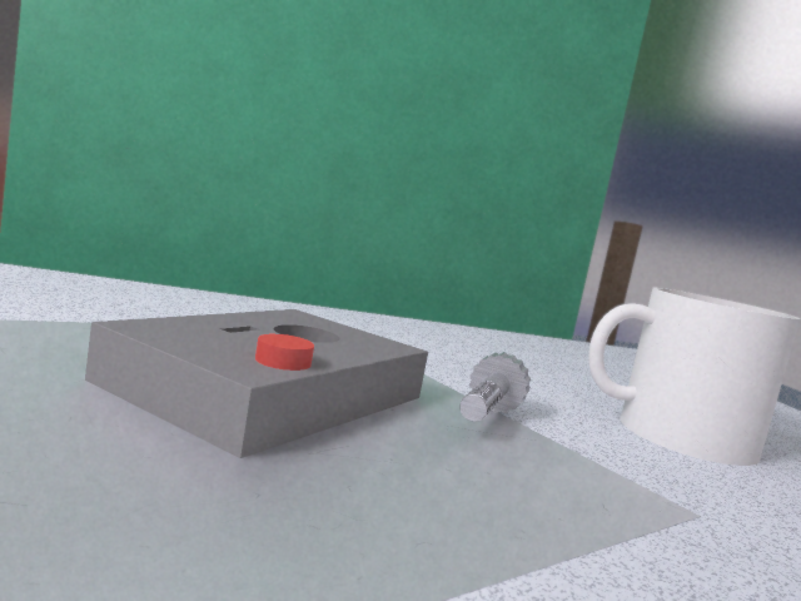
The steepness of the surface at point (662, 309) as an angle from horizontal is 90 degrees.
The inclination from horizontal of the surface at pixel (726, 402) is 90 degrees.
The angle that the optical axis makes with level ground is 8 degrees.
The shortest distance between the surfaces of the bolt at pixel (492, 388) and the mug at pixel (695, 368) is 1.9in.
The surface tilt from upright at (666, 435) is 0 degrees.
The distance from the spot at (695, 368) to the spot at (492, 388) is 5.3in.
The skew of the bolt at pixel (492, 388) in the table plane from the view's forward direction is 20 degrees.
